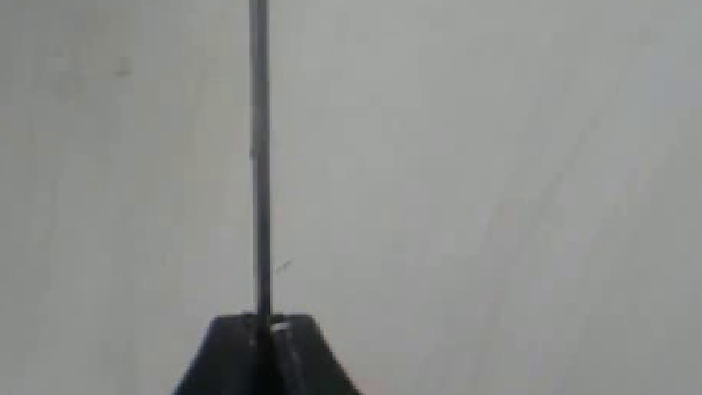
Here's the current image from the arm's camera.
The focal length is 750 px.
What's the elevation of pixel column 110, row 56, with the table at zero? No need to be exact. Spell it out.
Zero millimetres.
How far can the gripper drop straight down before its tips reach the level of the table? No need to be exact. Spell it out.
Seventy-six millimetres.
